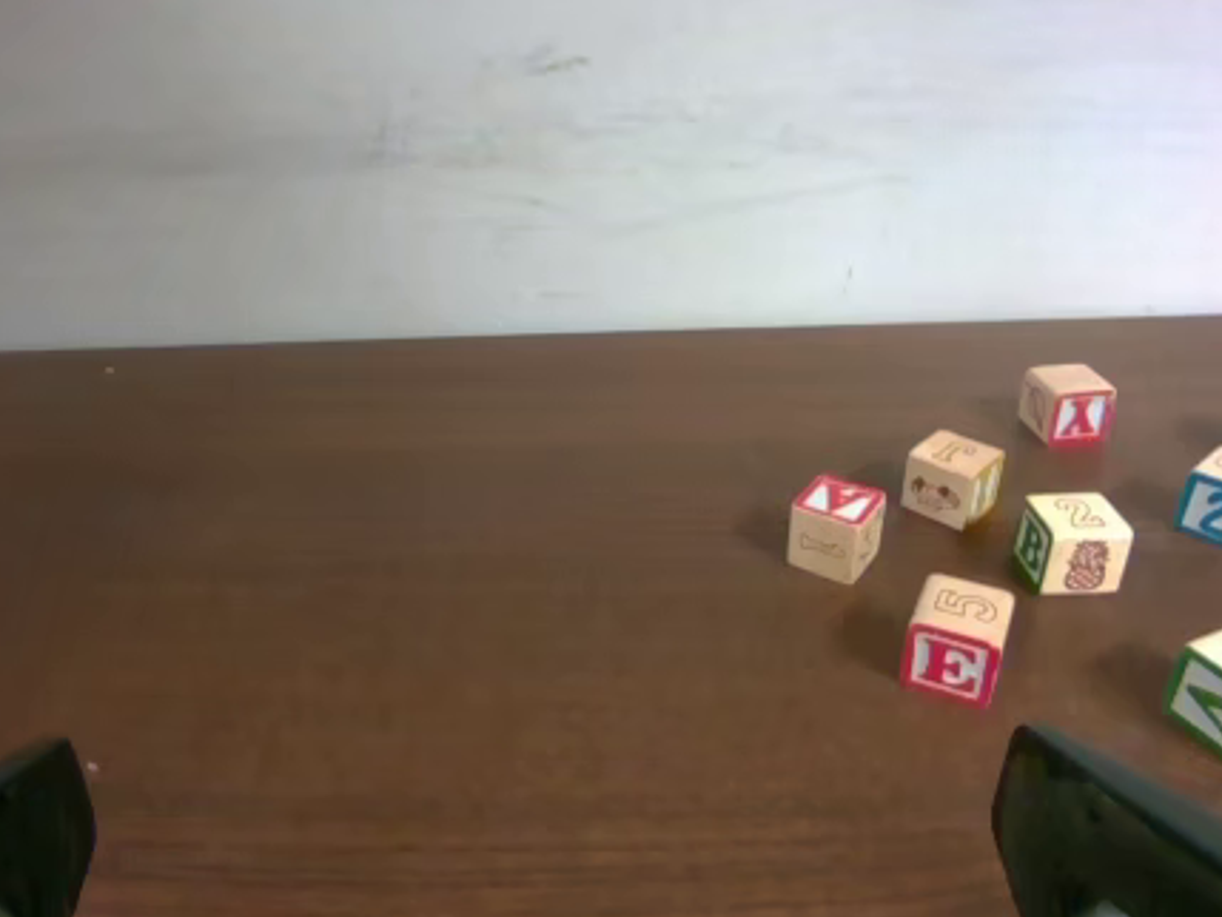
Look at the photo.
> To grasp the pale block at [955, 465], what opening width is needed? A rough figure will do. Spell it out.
Thirty-nine millimetres
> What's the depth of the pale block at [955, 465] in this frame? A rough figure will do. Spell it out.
Four hundred millimetres
